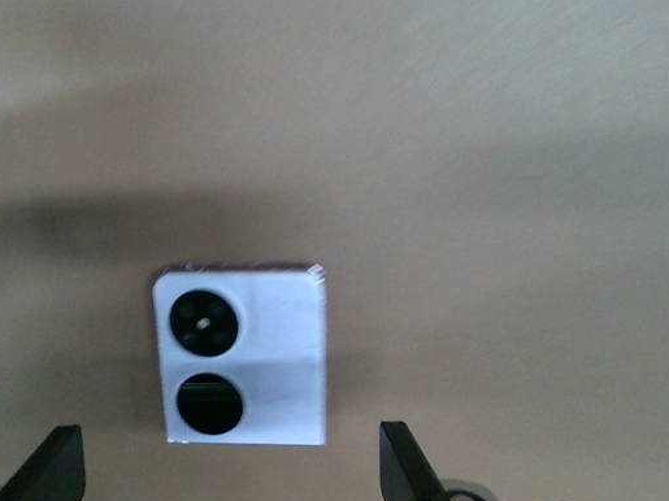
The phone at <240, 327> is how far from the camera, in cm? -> Approximately 21.6 centimeters.
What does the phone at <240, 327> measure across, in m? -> Approximately 0.073 meters.
